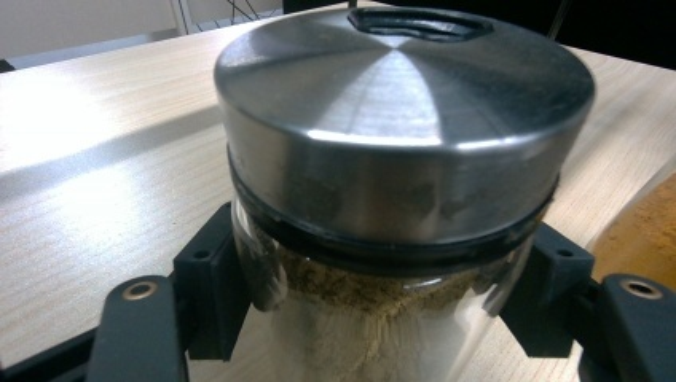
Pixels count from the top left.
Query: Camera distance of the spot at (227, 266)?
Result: Depth: 3.0 inches.
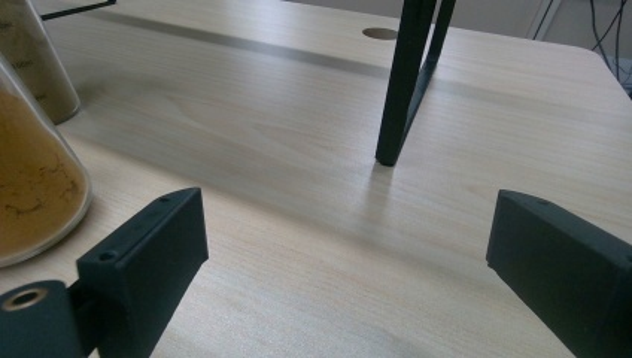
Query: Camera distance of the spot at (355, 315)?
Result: Depth: 4.3 inches.
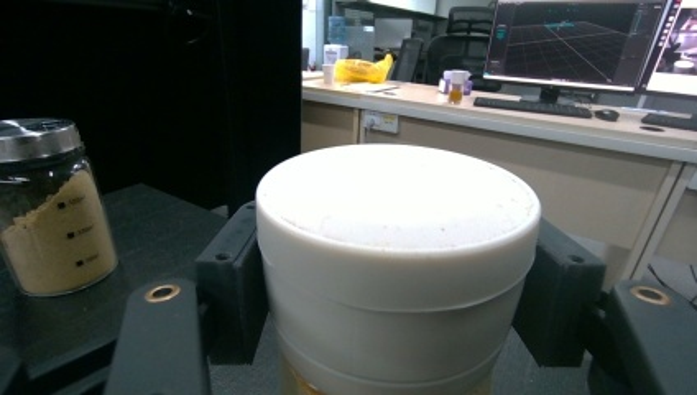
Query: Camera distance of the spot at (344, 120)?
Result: Depth: 65.7 inches.
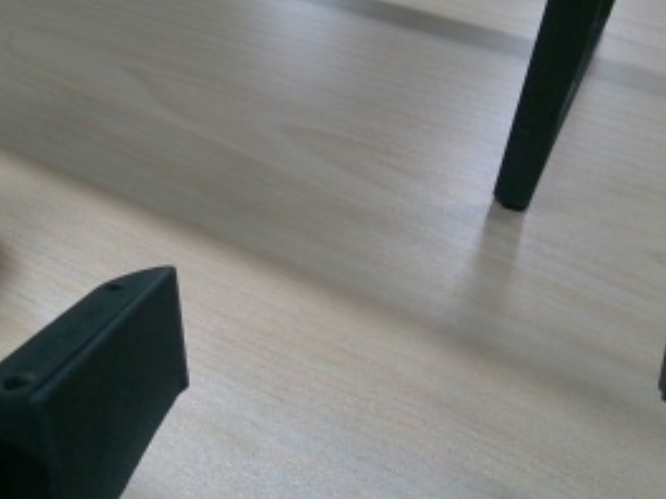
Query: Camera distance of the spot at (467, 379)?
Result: Depth: 4.7 inches.
